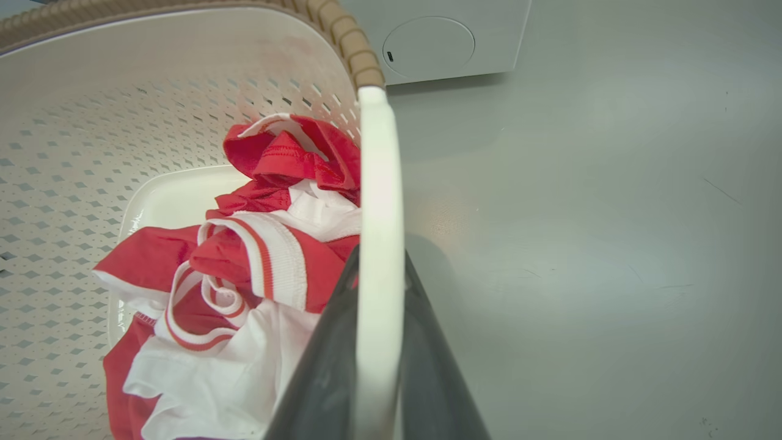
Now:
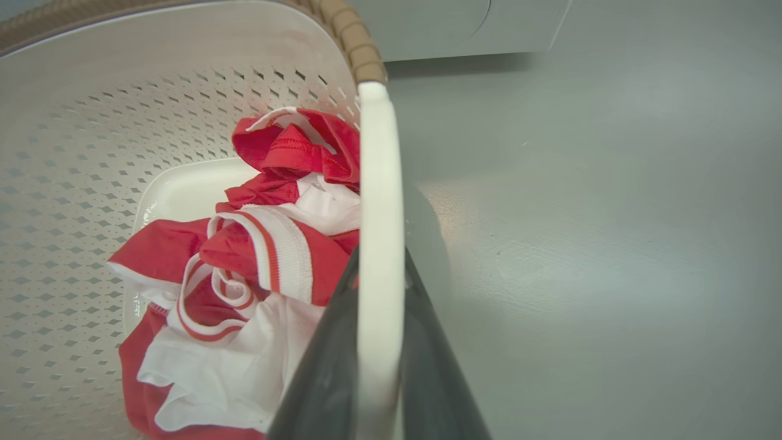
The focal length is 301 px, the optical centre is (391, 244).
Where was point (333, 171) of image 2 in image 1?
[326, 178]
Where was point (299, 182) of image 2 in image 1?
[291, 189]
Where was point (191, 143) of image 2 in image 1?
[180, 150]
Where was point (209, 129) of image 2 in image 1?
[199, 136]
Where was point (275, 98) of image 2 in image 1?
[268, 105]
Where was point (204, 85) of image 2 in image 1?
[196, 92]
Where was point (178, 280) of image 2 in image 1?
[166, 288]
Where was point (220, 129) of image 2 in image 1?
[210, 136]
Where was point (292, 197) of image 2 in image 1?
[284, 204]
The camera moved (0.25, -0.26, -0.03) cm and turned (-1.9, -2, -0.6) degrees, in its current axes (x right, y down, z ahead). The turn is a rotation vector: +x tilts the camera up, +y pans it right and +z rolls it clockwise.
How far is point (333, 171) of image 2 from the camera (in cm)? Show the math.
Match in image 1: (326, 178)
Lens distortion: small
Corrected for the turn = (326, 178) rotated by (1.9, 2, 0.6) degrees = (337, 167)
Parallax in x = 337 - 333 = 4 px, too small to triangulate
Depth by eye ~ 16.8 cm
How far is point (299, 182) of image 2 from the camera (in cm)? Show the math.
Match in image 1: (291, 189)
Lens distortion: small
Corrected for the turn = (291, 189) rotated by (1.9, 2, 0.6) degrees = (303, 178)
Parallax in x = 303 - 299 = 4 px, too small to triangulate
Depth by eye ~ 18.5 cm
